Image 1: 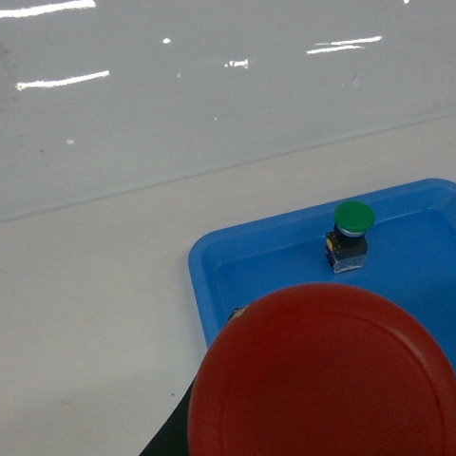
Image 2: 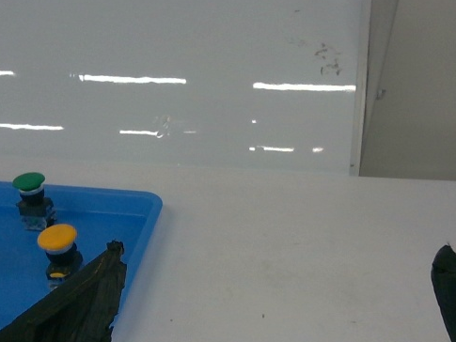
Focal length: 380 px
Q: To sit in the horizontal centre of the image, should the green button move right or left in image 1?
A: Left
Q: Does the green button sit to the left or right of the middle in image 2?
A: Left
